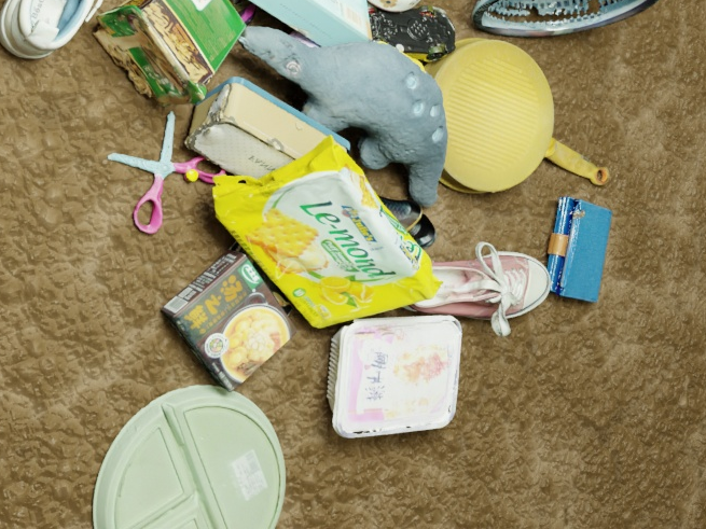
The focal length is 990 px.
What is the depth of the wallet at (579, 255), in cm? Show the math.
Edges: (584, 200), (567, 298)
Actual span across the view: about 13.5 cm
Apparent span = sqrt((584 - 567)^2 + (298 - 200)^2) = 99 px
Depth = focal length * actual span / apparent span = 990 * 13.5 / 99 = 135.0 cm
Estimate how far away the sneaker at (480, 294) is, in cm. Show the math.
Edges: (432, 263), (546, 298)
Actual span across the view: about 14.8 cm
Apparent span = sqrt((546 - 432)^2 + (298 - 263)^2) = 119 px
Depth = focal length * actual span / apparent span = 990 * 14.8 / 119 = 123.1 cm
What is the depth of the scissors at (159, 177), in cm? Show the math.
Edges: (132, 217), (204, 158)
Actual span across the view: about 10.0 cm
Apparent span = sqrt((204 - 132)^2 + (217 - 158)^2) = 93 px
Depth = focal length * actual span / apparent span = 990 * 10.0 / 93 = 106.5 cm
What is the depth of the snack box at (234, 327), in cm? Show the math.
Edges: (197, 276), (266, 362)
Actual span across the view: about 12.1 cm
Apparent span = sqrt((266 - 197)^2 + (362 - 276)^2) = 110 px
Depth = focal length * actual span / apparent span = 990 * 12.1 / 110 = 108.9 cm
